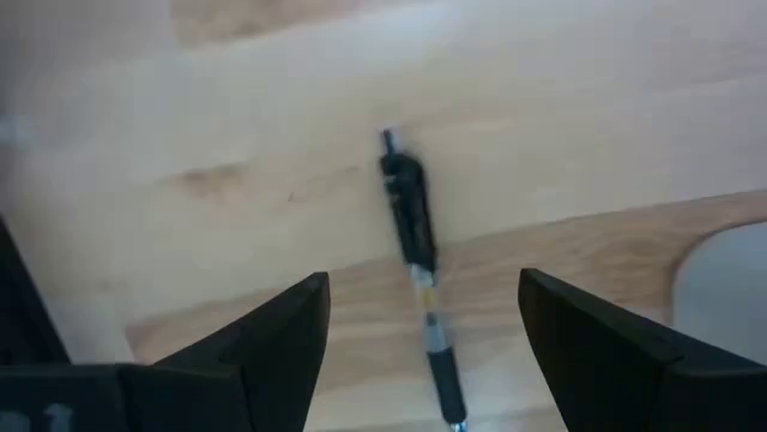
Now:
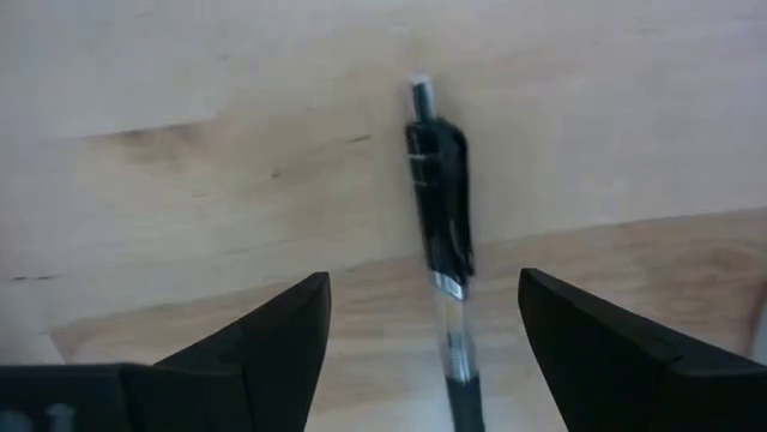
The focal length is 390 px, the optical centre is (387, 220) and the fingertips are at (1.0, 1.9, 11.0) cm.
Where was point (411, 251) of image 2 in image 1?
[392, 251]
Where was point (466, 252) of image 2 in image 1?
[432, 250]
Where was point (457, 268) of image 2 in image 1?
[426, 261]
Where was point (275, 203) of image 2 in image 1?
[292, 219]
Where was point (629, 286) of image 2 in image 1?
[569, 271]
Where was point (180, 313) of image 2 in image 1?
[221, 309]
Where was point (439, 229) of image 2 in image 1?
[409, 233]
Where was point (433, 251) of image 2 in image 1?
[406, 250]
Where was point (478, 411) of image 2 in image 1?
[456, 380]
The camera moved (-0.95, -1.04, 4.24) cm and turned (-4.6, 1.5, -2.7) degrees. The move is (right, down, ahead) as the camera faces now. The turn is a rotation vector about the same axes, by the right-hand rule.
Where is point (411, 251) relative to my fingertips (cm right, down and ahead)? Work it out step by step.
Match in image 1: (392, 251)
Lens distortion: small
Without the rotation = (392, 251) rotated by (4.6, -1.5, 2.7) degrees = (381, 220)
Shift in y = 220 − 251 = -31 px
Pixels from centre = 220 − 220 = 0 px
Depth = (focal length × move down − pixels from centre × move ahead) ÷ shift = (390 × (-1.04) − 0 × 4.24) ÷ (-31) = (-405.6 − 0) ÷ (-31) = -405.6 ÷ (-31) = 13.1 cm
Right of the camera = (x − centre x) × depth ÷ focal length = (411 − 387) × 13.1 ÷ 390 = 0.8 cm
Down from the camera = (y − centre y) × depth ÷ focal length = (251 − 220) × 13.1 ÷ 390 = 1.0 cm
From the fingertips = (right, down, depth) − fingertips = (0.8, 1.0, 13.1) − (1.0, 1.9, 11.0) = (-0.2, -0.9, 2.1) cm
Between the fingers? no
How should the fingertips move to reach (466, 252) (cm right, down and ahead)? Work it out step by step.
Match in image 1: (432, 250)
Lens distortion: small
Without the rotation = (432, 250) rotated by (4.6, -1.5, 2.7) degrees = (421, 220)
Shift in x = 421 − 466 = -45 px
Pixels from centre = 421 − 387 = 34 px
Depth = (focal length × move right − pixels from centre × move ahead) ÷ shift = (390 × (-0.95) − 34 × 4.24) ÷ (-45) = (-370.5 − 144.16) ÷ (-45) = -514.66 ÷ (-45) = 11.4 cm
Right of the camera = (x − centre x) × depth ÷ focal length = (466 − 387) × 11.4 ÷ 390 = 2.3 cm
Down from the camera = (y − centre y) × depth ÷ focal length = (252 − 220) × 11.4 ÷ 390 = 0.9 cm
From the fingertips = (right, down, depth) − fingertips = (2.3, 0.9, 11.4) − (1.0, 1.9, 11.0) = (1.3, -1.0, 0.4) cm
Between the fingers? maybe
